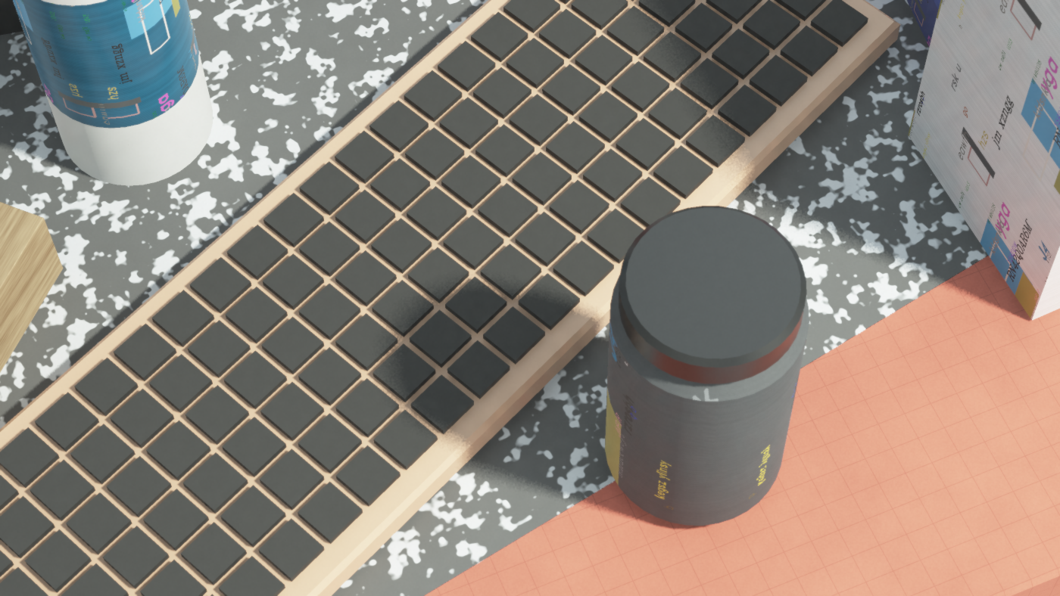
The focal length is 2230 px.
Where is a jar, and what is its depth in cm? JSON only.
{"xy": [703, 363], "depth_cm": 68.8}
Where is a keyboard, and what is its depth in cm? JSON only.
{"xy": [403, 293], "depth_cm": 82.1}
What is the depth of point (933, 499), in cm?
79.7
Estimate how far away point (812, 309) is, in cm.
83.5
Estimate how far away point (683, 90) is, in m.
0.868
